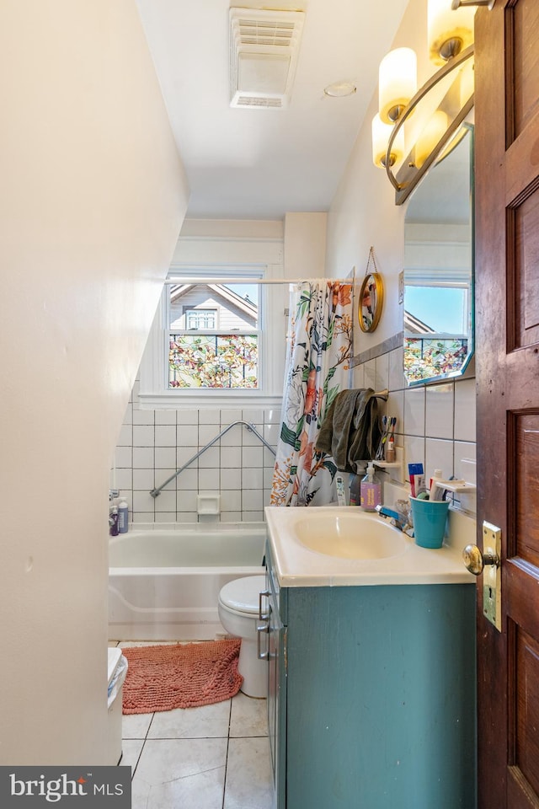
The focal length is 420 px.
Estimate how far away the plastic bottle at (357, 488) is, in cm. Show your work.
Opposite edges: (357, 474), (354, 505)
Real span across the view ≈ 12.9 cm
Span in pixels = √((357 − 354)² + (505 − 474)²) = 31 px
Distance = focal length × real span / span in pixels = 420 × 12.9 / 31 = 174.8 cm
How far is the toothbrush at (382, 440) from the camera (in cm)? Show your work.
Opposite edges: (384, 415), (378, 460)
Real span across the view ≈ 17.0 cm
Span in pixels = √((384 − 378)² + (460 − 415)²) = 45 px
Distance = focal length × real span / span in pixels = 420 × 17.0 / 45 = 158.7 cm
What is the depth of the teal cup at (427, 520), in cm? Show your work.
Opposite edges: (428, 500), (429, 549)
Real span across the view ≈ 12.8 cm
Span in pixels = √((429 − 428)² + (549 − 500)²) = 49 px
Distance = focal length × real span / span in pixels = 420 × 12.8 / 49 = 109.7 cm
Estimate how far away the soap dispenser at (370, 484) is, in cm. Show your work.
Opposite edges: (369, 463), (369, 511)
Real span across the view ≈ 17.0 cm
Span in pixels = 511 − 463 = 48 px
Distance = focal length × real span / span in pixels = 420 × 17.0 / 48 = 148.8 cm
